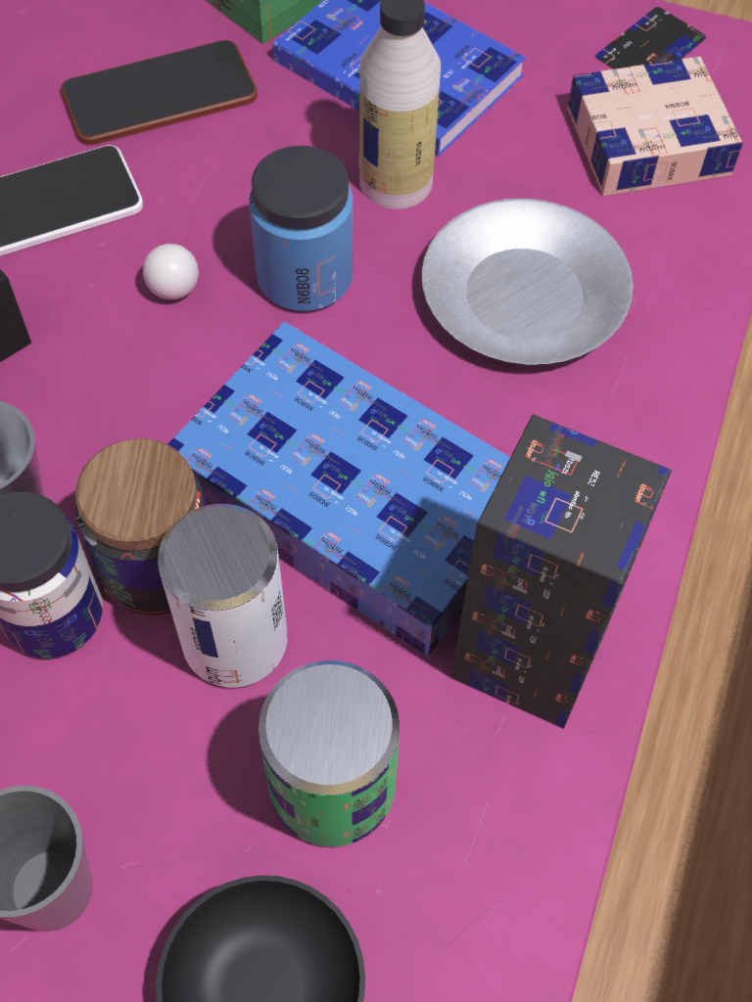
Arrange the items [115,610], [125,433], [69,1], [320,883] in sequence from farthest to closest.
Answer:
1. [69,1]
2. [125,433]
3. [115,610]
4. [320,883]

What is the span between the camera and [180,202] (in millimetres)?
1000

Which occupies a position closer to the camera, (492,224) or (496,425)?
(496,425)

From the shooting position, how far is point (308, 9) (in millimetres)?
1099

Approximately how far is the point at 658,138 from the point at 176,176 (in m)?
0.371

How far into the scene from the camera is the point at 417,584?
31.08 inches

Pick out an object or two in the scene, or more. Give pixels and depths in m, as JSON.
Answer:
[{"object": "ball", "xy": [170, 271], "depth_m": 0.922}, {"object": "cup", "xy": [41, 860], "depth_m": 0.749}]

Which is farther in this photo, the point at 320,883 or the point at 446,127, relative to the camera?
the point at 446,127

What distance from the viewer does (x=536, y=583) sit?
2.159 feet

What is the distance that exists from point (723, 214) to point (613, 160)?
0.320 ft

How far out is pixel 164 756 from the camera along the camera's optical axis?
78.4 centimetres

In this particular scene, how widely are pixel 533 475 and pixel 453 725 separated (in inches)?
8.40

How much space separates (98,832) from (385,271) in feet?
1.484

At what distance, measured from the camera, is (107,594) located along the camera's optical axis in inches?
32.93

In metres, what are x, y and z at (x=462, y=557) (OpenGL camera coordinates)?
(0.053, -0.035, -0.799)

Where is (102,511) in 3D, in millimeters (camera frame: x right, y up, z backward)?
(-157, -6, -750)

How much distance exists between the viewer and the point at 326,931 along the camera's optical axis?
721mm

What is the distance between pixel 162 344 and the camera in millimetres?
934
